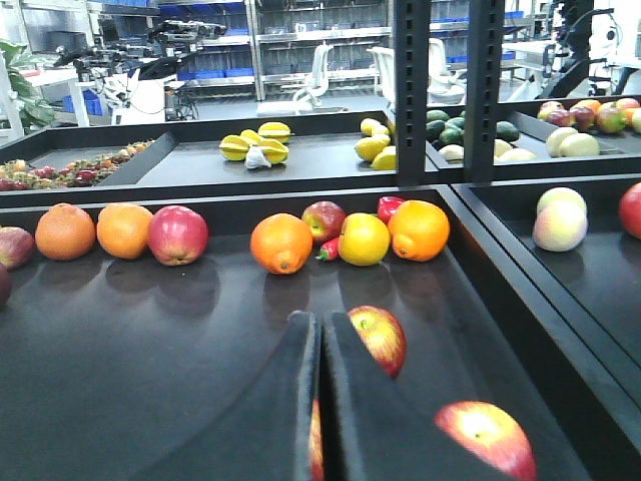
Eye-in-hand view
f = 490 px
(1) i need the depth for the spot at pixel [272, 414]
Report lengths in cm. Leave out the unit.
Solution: 7
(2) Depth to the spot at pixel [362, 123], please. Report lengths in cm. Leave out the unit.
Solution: 159
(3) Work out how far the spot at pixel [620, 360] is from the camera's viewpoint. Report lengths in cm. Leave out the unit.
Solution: 43
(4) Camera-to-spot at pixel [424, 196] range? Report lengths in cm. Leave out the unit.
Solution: 89
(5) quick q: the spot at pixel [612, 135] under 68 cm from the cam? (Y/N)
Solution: N
